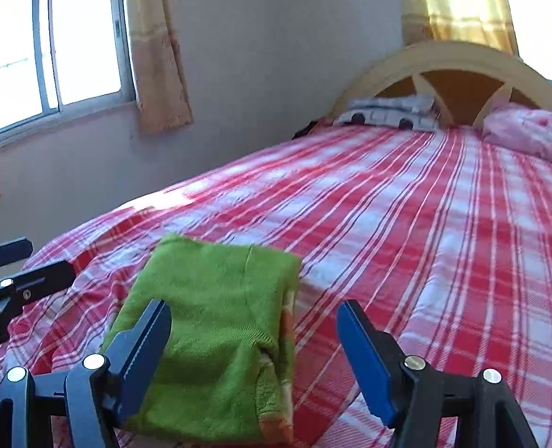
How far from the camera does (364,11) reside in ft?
4.926

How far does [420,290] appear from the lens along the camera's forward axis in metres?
0.340

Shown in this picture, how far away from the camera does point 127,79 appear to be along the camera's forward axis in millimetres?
1325

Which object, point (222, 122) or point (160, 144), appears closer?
point (160, 144)

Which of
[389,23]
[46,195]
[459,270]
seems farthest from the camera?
[389,23]

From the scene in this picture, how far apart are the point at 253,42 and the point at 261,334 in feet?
7.109

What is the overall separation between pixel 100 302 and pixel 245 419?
30.4 centimetres

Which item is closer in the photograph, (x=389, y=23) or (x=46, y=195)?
(x=46, y=195)

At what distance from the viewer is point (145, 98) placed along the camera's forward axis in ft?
4.254

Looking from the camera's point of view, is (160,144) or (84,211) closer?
(84,211)

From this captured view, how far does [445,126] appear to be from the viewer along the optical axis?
56.82 inches

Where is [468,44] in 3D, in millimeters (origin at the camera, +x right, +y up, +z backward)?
(1139, 1022, -1161)

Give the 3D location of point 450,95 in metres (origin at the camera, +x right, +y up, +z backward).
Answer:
(1.056, 0.761, -1.389)

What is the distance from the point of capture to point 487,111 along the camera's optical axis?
4.179ft

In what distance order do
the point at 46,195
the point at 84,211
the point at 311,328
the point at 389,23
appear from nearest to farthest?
1. the point at 311,328
2. the point at 46,195
3. the point at 84,211
4. the point at 389,23

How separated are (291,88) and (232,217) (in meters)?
1.853

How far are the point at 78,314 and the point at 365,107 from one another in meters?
1.614

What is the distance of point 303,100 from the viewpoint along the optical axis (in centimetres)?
208.4

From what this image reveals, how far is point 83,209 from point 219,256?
1.284m

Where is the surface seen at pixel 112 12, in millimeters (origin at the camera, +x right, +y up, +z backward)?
(-889, 1210, -1121)

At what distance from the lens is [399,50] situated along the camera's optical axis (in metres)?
1.463

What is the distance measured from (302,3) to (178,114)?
1.337 m

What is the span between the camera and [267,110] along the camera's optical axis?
210.7 centimetres
